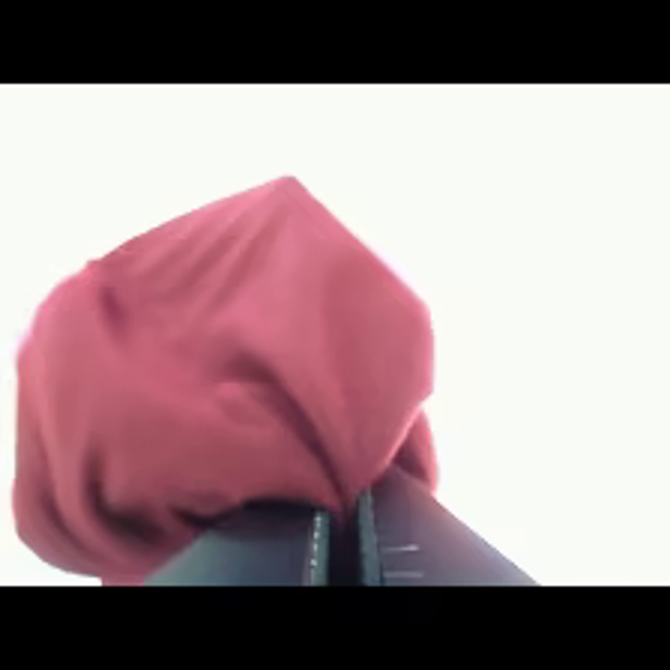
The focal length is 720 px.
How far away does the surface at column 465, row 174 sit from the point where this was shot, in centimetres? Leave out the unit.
43
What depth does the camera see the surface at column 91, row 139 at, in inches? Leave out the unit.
18
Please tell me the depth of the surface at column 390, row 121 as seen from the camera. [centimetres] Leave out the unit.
44
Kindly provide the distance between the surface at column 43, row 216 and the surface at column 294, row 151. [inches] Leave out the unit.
6
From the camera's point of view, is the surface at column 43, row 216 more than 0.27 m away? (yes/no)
yes
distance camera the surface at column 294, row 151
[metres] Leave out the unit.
0.44
